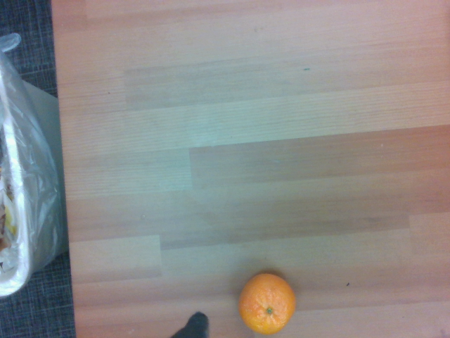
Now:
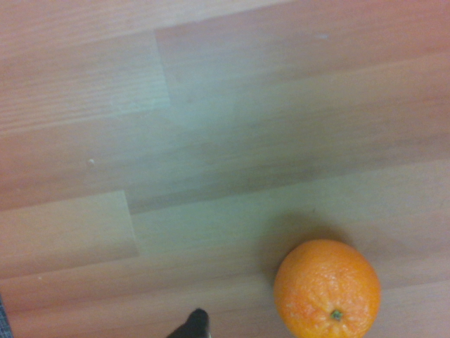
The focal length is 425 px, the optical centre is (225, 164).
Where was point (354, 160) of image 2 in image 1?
[289, 230]
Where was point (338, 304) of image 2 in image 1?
[270, 304]
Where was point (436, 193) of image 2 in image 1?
[333, 254]
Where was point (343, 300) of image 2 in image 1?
[273, 302]
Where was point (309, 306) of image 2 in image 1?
[255, 305]
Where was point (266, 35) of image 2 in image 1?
[247, 159]
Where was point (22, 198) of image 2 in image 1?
[99, 233]
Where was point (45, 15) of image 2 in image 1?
[132, 135]
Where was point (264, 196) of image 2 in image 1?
[238, 246]
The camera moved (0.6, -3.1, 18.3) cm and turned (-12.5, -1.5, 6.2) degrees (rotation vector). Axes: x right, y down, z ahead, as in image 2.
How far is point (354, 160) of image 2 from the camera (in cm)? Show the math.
In image 1: (289, 230)
Lens distortion: small
Without the rotation = (289, 230) rotated by (12.5, 1.5, -6.2) degrees = (302, 129)
Disparity in x = 302 − 354 = -52 px
Pixels from centre = 302 − 225 = 77 px
Depth = (focal length × move right − pixels from centre × move ahead) ÷ disparity = (425 × 0.6 − 77 × 18.3) ÷ (-52) = (255 − 1409.1) ÷ (-52) = -1154.1 ÷ (-52) = 22.2 cm
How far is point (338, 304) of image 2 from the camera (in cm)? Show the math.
In image 1: (270, 304)
Lens distortion: small
Without the rotation = (270, 304) rotated by (12.5, 1.5, -6.2) degrees = (288, 201)
Disparity in y = 201 − 304 = -103 px
Pixels from centre = 201 − 164 = 37 px
Depth = (focal length × move down − pixels from centre × move ahead) ÷ disparity = (425 × (-3.1) − 37 × 18.3) ÷ (-103) = (-1317.5 − 677.1) ÷ (-103) = -1994.6 ÷ (-103) = 19.4 cm
